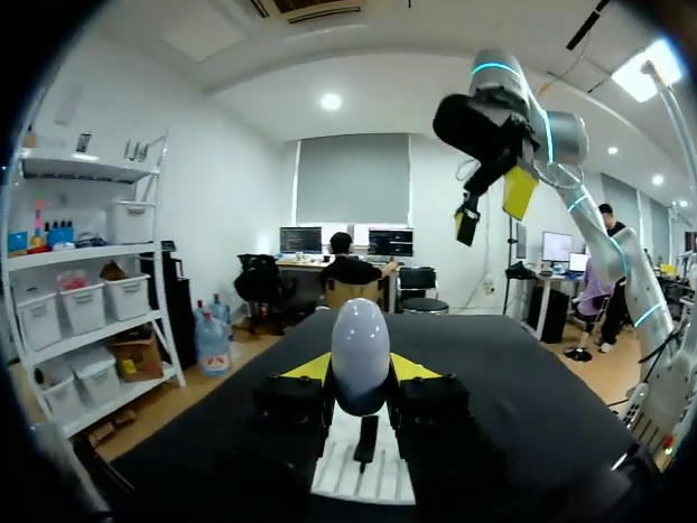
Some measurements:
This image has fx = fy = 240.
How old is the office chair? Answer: Can't tell from the photo.
What depth would a depth sensor at the camera report for the surface at [485, 274]? A rough figure will do. Answer: 9 ft.
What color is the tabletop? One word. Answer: Black
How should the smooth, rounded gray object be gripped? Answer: Grip it gently but evenly from both sides so its smooth, curved surface doesn't slip.
How much larger is the depth of the surface at [216, 214] than that of the case at [362, 349]? A rough figure will do. Answer: 7 ft.
